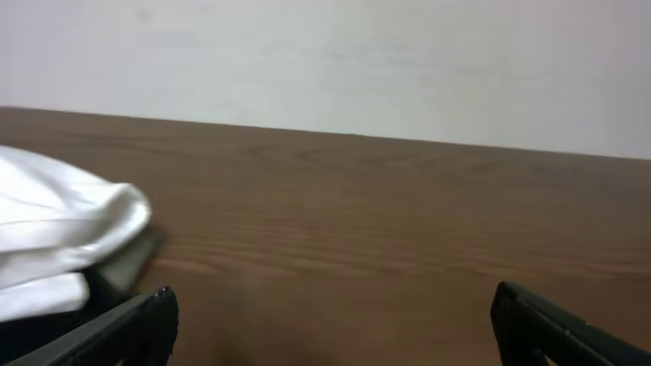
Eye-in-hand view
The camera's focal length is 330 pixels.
Input: How far do the arm's fingertips sit from the white garment at [51, 239]? [mm]
Output: 194 millimetres.
